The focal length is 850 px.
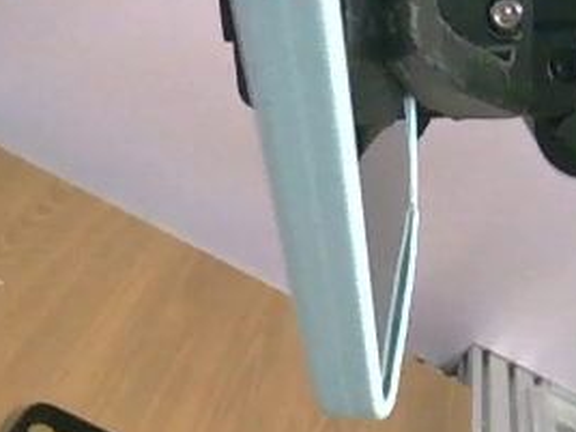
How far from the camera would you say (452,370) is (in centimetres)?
83.7

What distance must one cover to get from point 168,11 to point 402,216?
0.595 metres

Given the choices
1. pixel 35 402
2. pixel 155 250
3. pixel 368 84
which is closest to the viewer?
pixel 368 84

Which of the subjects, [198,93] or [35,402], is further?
[198,93]

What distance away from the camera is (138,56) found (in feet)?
2.460

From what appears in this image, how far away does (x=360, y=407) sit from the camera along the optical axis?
0.133 metres

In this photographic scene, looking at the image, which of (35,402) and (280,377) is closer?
(35,402)

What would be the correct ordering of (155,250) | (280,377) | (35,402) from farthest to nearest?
(155,250) > (280,377) > (35,402)

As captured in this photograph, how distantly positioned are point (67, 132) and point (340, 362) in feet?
2.303

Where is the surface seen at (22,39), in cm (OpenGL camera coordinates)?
(-23.2, 15.2, -76.2)

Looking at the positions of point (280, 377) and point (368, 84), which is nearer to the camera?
point (368, 84)

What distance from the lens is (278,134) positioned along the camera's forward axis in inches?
4.18

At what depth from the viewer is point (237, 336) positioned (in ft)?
2.211

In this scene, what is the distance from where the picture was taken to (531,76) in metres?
0.211

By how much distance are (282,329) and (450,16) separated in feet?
1.757

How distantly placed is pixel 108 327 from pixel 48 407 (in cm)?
10.5

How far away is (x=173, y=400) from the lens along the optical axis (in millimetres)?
583

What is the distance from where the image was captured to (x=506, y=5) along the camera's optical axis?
199mm

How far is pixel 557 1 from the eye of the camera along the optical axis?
21.9cm

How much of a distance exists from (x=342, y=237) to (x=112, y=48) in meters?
0.671

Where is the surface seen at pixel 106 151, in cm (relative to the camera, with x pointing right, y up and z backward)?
(-16.7, 5.8, -79.2)

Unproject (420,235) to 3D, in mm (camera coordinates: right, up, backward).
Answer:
(121, -19, -779)

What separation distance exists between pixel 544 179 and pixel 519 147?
3.8 centimetres
